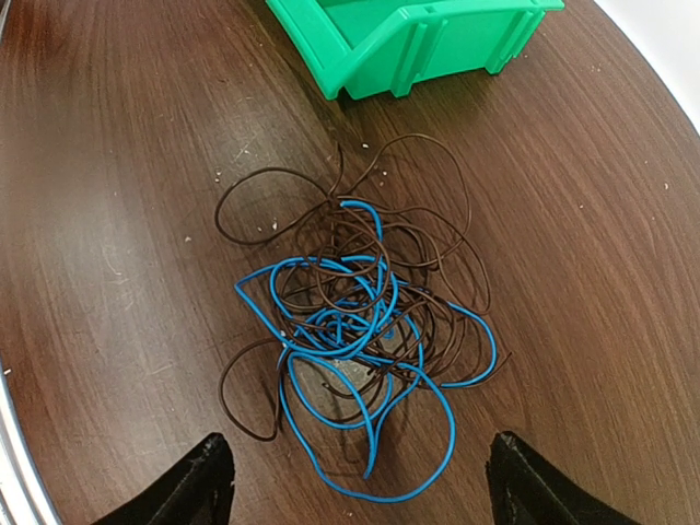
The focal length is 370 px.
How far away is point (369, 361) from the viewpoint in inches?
7.24

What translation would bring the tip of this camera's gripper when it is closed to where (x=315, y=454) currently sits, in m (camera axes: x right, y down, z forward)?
(-0.022, 0.044, 0.079)

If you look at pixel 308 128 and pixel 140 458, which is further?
pixel 308 128

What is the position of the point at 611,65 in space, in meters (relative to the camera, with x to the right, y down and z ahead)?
(0.281, -0.214, 0.300)

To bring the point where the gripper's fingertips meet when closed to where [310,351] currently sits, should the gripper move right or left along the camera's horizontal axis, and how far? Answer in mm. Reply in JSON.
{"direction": "left", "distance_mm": 20}

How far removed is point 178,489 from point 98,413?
0.144 meters

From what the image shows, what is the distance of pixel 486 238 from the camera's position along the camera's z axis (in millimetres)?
216

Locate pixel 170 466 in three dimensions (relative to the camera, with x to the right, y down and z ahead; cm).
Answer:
(-9.7, 10.8, 15.7)

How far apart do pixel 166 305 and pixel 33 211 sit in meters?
0.127

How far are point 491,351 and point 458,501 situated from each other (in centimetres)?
8.8

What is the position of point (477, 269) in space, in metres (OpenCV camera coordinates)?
(0.071, 0.005, 0.209)

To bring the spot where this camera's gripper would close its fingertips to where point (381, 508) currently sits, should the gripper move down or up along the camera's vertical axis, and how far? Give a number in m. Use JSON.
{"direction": "down", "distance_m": 0.076}

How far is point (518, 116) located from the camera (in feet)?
0.817

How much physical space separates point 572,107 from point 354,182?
0.212 meters

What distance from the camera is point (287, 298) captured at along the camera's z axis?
0.191 meters

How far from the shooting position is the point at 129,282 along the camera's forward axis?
0.591ft

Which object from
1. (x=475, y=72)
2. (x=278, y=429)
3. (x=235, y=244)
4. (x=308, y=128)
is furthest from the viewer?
(x=475, y=72)

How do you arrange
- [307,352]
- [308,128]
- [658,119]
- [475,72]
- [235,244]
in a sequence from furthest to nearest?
[658,119] → [475,72] → [308,128] → [235,244] → [307,352]

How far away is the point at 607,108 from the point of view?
274 millimetres

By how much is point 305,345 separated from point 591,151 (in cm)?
26.4

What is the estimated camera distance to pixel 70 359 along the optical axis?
6.40 inches

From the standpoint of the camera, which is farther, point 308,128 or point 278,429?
point 308,128

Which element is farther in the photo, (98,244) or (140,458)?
(98,244)

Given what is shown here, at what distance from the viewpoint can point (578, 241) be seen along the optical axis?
22.6cm

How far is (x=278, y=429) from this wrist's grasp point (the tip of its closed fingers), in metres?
0.094

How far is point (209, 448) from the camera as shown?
3.18 inches
